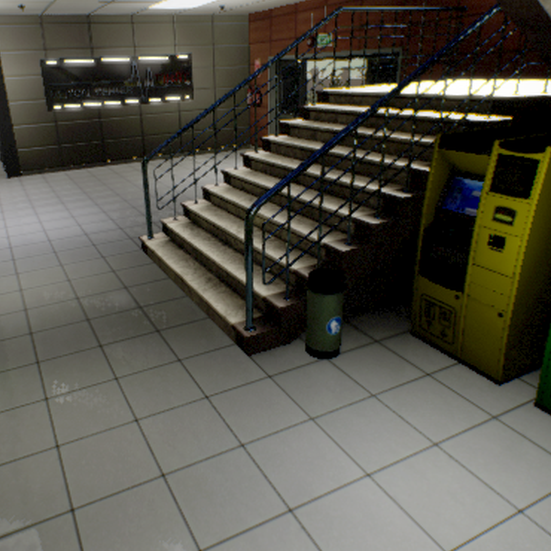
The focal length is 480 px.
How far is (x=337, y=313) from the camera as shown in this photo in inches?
143

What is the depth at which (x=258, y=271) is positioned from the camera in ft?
14.3

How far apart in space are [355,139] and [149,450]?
2.61m

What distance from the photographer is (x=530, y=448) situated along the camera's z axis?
303 cm

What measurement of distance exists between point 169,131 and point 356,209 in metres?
8.77

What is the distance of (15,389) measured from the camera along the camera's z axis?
10.6ft

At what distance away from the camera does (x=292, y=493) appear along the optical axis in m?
2.60

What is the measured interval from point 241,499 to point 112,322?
2.18m

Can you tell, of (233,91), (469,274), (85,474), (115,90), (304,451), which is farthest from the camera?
(115,90)

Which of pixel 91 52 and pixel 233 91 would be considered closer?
pixel 233 91

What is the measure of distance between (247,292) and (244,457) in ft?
4.06

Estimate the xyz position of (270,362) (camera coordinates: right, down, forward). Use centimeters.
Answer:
(-7, 65, 368)

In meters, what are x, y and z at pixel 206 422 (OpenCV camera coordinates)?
(-0.46, 0.93, 3.05)

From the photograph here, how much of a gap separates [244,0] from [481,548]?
953 centimetres

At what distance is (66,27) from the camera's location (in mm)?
9394

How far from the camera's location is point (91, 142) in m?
10.5

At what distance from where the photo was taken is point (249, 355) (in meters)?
3.75

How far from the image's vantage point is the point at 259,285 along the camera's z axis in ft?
13.5

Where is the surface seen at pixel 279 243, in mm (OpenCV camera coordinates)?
(3, -311, 4549)

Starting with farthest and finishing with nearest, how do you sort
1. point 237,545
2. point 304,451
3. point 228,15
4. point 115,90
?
point 228,15, point 115,90, point 304,451, point 237,545

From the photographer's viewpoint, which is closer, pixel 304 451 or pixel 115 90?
pixel 304 451

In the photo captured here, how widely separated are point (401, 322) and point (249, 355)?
4.59 ft
